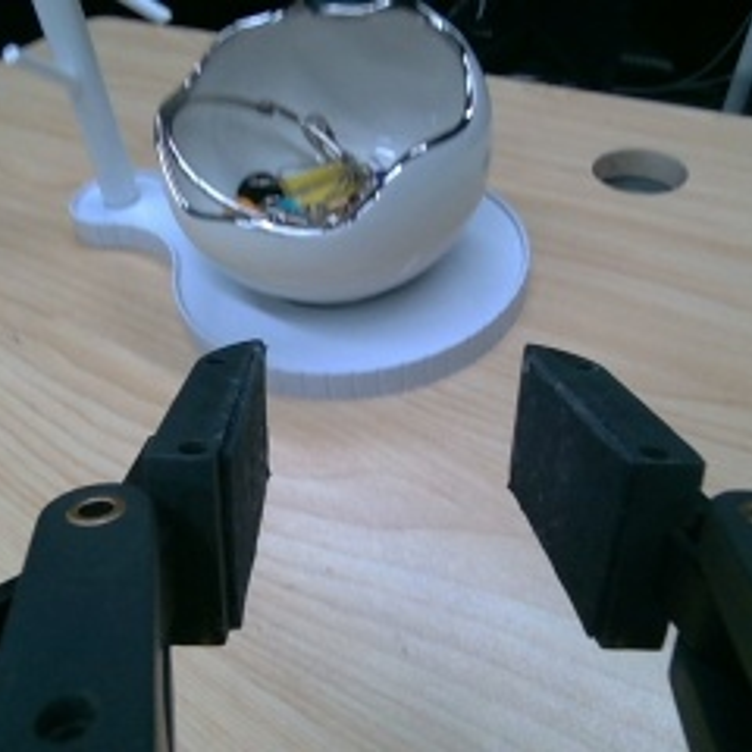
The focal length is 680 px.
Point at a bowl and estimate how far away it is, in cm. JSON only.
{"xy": [321, 126], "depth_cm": 31.9}
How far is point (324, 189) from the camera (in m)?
0.310
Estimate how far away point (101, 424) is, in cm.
28.2
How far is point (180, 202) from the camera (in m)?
0.261
